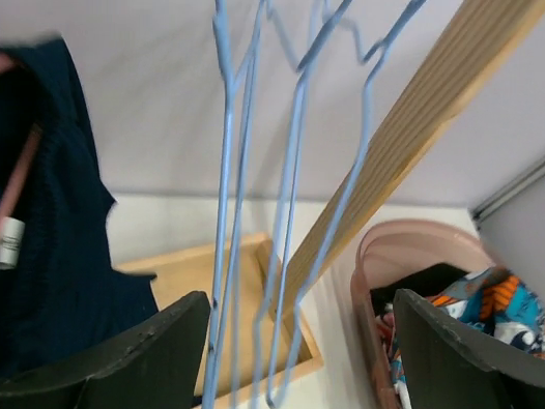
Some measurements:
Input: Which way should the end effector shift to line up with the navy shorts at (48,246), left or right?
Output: I'm going with left.
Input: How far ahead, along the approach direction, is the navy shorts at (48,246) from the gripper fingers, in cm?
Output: 8.3cm more.
